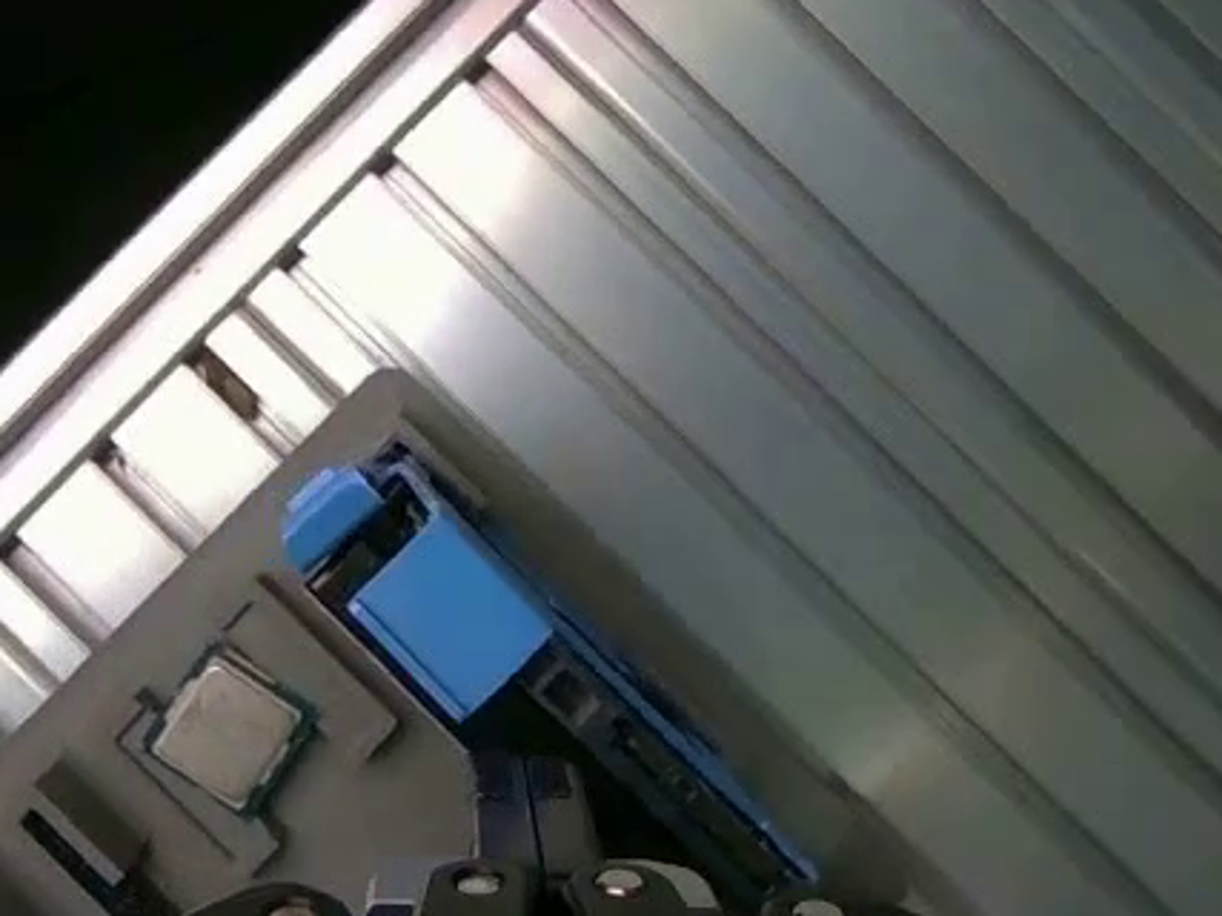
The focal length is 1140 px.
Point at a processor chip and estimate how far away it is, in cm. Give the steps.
Position in the image: (233, 731)
Edges: (174, 696), (285, 768)
Apparent size = sqrt((285 - 174)^2 + (768 - 696)^2) = 132 px
True size: about 3.6 cm
Distance = focal length * true size / apparent size = 1140 * 3.6 / 132 = 31.1 cm
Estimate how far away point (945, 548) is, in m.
0.336
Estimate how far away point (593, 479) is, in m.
0.336
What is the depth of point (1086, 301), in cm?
33.9
